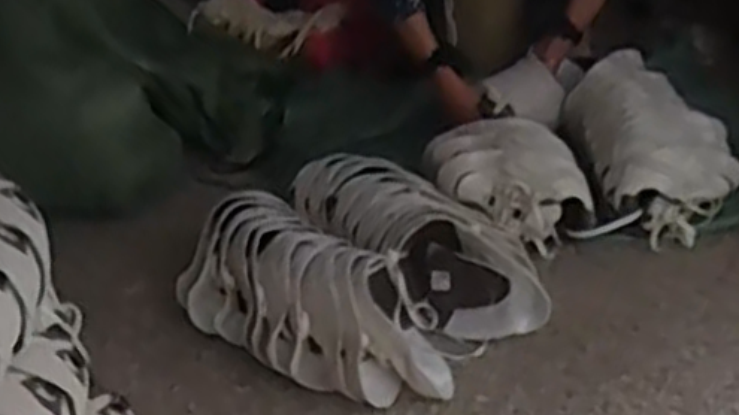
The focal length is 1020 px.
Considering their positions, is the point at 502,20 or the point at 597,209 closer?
the point at 597,209

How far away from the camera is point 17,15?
1674 mm

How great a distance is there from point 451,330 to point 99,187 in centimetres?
66.5

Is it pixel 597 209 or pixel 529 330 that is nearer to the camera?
pixel 529 330

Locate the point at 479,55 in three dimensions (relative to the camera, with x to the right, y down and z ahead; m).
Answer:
(0.226, -0.310, 2.090)

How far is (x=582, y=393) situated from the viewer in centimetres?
127.7

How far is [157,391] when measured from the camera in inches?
52.15

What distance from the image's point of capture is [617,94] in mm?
1748

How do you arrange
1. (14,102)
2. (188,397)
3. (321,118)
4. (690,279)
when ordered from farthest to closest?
(321,118), (14,102), (690,279), (188,397)

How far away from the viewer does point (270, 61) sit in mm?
2179

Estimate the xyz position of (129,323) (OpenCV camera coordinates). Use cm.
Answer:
(-34.6, 16.6, 145.6)

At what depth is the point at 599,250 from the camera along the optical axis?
1.560m

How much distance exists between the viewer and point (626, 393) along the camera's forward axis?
1.272 metres

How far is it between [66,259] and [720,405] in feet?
3.245

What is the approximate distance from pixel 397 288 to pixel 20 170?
2.304 feet

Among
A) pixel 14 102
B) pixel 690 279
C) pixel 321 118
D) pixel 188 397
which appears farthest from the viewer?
pixel 321 118

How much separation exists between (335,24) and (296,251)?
0.994 metres

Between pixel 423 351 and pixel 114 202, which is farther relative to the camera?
pixel 114 202

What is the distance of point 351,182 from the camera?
1.533m

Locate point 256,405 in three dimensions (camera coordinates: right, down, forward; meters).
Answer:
(-0.146, 0.254, 1.299)

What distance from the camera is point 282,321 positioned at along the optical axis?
1315 mm

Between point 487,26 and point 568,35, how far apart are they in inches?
8.29

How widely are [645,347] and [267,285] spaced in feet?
1.673
